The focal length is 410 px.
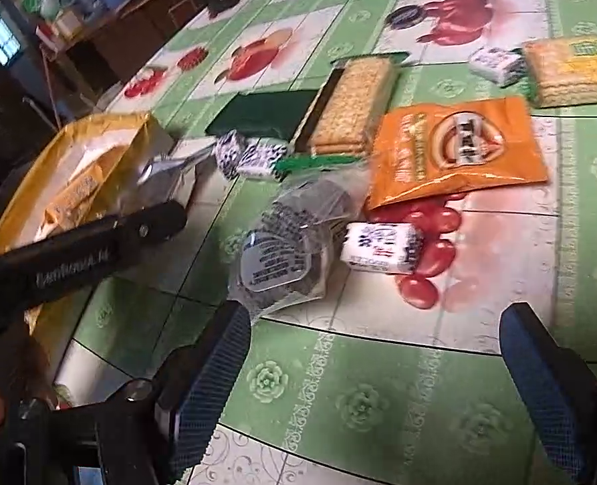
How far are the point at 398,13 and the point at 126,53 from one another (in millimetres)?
1549

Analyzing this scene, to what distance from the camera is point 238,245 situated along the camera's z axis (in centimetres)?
24.6

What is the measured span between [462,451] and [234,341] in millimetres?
94

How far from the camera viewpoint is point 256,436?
17.4 centimetres

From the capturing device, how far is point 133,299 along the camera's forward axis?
26.7 centimetres

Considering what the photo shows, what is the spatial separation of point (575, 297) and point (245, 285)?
138mm

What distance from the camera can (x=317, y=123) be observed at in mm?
241

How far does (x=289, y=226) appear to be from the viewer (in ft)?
0.567

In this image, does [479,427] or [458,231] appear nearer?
[479,427]

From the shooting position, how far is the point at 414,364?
0.519 ft

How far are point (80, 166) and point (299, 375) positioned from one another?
1.281 feet

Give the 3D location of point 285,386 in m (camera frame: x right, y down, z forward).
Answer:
(-0.007, 0.066, 0.181)

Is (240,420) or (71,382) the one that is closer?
(240,420)

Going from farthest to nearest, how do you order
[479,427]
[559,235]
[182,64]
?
1. [182,64]
2. [559,235]
3. [479,427]

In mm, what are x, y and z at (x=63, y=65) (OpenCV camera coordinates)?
(-1302, -878, 1797)

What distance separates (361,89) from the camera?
0.792 ft

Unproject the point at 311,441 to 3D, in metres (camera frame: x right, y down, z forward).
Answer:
(0.003, 0.085, 0.161)

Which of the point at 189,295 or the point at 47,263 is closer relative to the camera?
the point at 47,263

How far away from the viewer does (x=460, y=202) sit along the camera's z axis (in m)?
0.188

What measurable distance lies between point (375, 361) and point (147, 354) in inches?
5.57

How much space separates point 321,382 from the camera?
0.173 meters

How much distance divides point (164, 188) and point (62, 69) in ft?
7.125

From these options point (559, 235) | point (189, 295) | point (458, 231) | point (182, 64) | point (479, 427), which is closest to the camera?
point (479, 427)
